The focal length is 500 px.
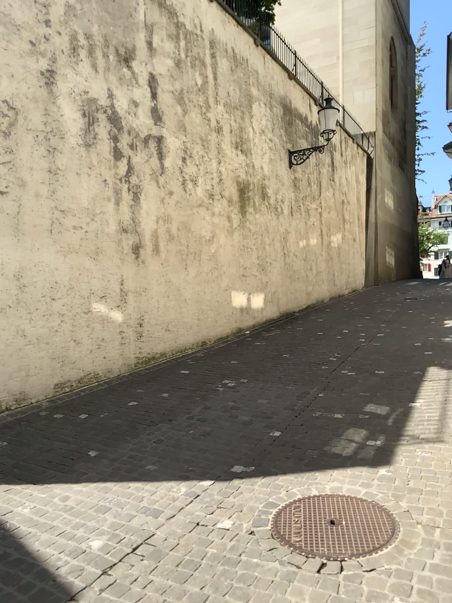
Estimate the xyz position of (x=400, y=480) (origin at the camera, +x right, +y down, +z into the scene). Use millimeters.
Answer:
(1200, 1251, 3473)

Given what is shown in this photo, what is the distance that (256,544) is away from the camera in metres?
2.76

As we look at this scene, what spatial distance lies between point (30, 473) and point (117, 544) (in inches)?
47.2

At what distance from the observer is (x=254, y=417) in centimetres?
483

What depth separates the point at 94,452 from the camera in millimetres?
4094

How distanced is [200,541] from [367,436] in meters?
1.95

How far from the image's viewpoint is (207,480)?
3.65 meters

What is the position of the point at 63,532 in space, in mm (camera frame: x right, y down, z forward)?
(-949, 1350, 2912)

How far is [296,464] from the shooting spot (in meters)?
3.84

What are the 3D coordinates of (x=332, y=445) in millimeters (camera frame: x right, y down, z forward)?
(859, 1190, 4105)

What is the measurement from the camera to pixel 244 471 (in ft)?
12.4

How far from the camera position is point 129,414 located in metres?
4.91

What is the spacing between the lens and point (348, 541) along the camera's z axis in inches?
108

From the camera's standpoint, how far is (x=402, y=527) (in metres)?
2.85
